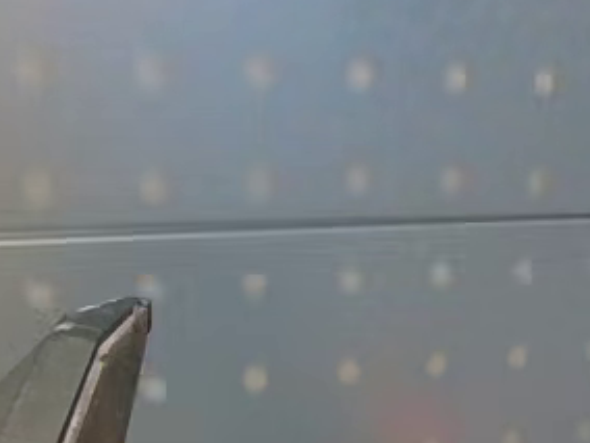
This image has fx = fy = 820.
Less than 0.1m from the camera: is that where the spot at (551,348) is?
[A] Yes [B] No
B
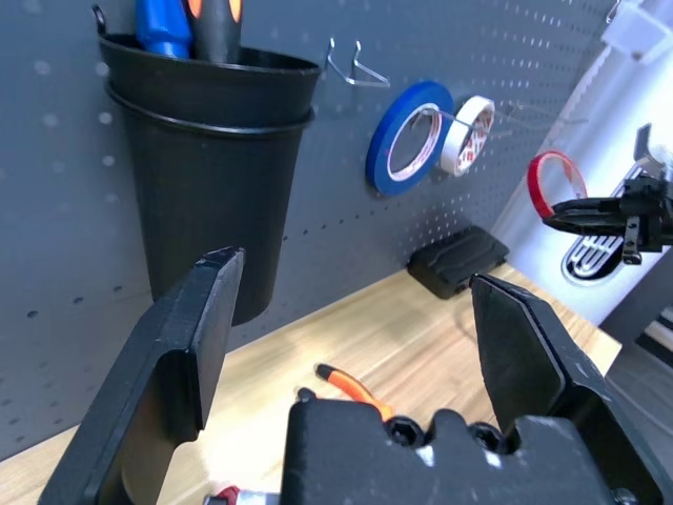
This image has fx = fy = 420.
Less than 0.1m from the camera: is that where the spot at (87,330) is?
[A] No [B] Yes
A
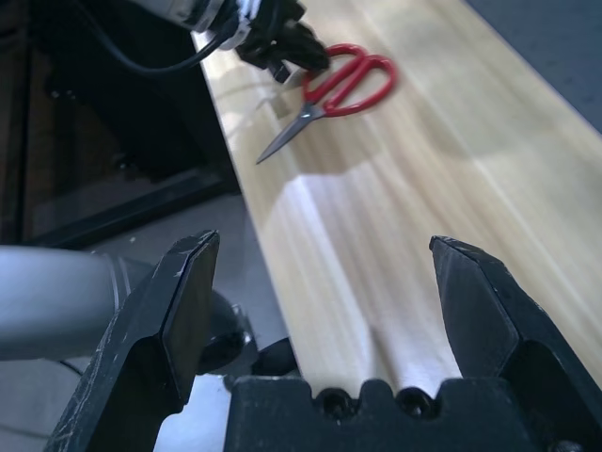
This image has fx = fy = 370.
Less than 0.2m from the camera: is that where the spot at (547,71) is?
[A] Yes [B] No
B
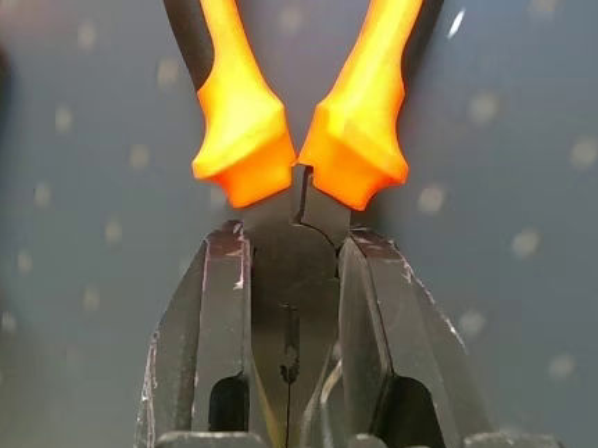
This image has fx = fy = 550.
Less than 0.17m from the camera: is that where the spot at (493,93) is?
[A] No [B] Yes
B
